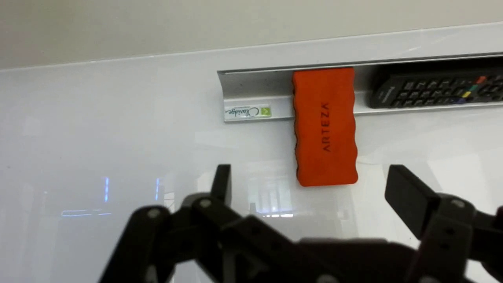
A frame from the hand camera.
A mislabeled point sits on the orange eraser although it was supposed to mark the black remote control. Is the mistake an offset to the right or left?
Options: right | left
left
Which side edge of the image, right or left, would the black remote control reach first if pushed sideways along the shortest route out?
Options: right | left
right
